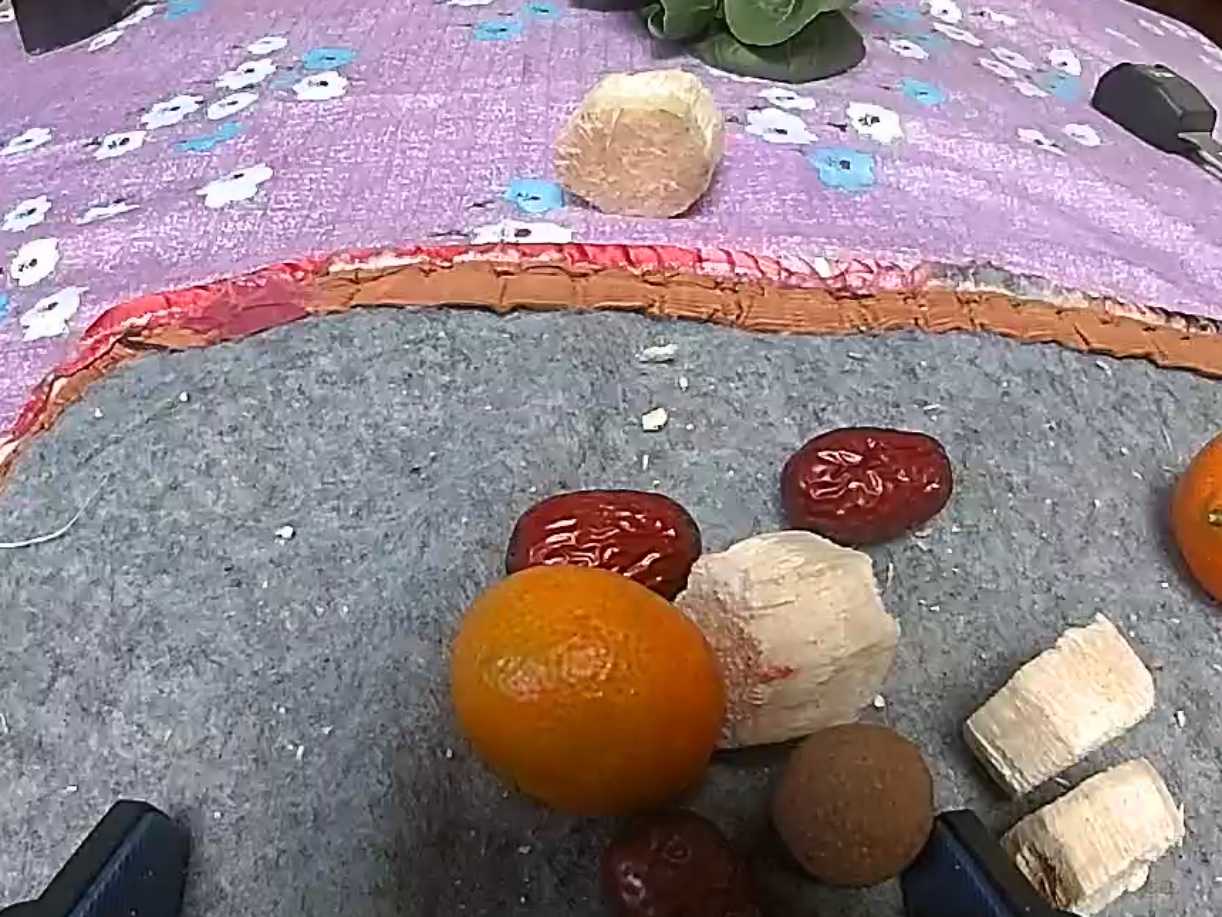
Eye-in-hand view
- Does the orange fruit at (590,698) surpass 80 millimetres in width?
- no
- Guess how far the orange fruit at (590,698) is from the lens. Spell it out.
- ninety-three millimetres
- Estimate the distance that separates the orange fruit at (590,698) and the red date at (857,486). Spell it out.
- sixty-four millimetres
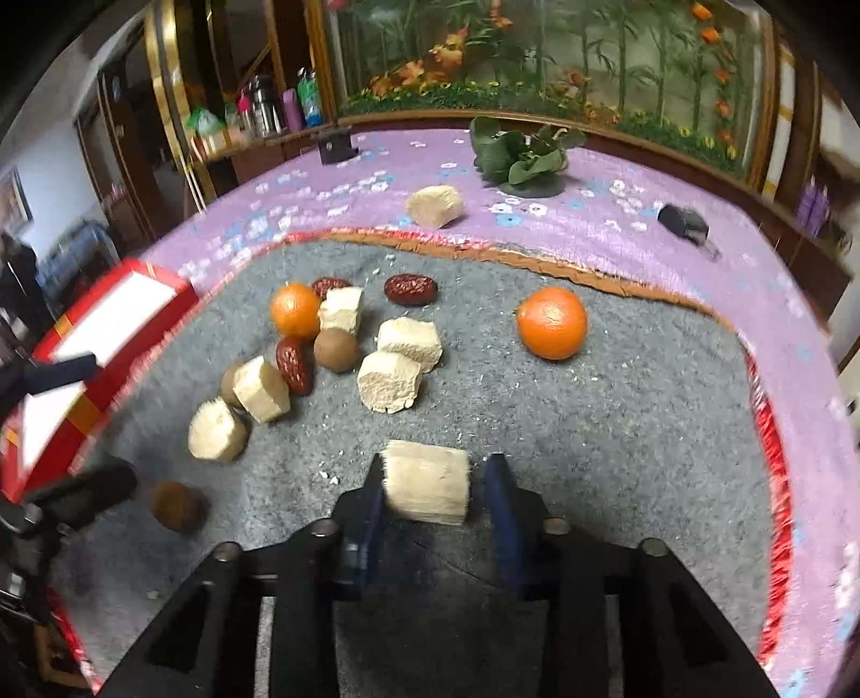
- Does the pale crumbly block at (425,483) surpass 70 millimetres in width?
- no
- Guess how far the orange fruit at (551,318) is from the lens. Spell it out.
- one hundred thirty-nine millimetres
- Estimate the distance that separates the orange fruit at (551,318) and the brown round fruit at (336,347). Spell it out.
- ninety-nine millimetres
